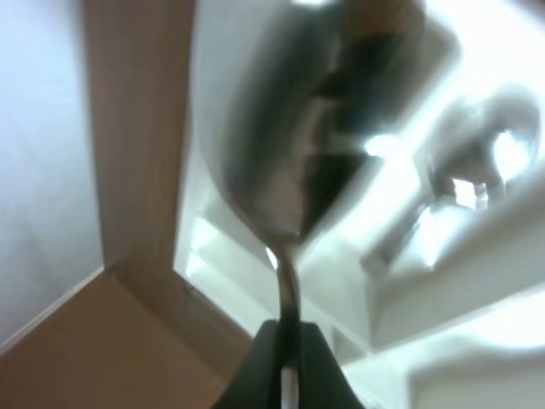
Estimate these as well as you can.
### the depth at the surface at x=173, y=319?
I'd say 0.872m.

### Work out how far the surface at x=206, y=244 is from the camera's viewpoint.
It's 0.407m away.

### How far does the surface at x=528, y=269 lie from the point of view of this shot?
Approximately 0.193m.

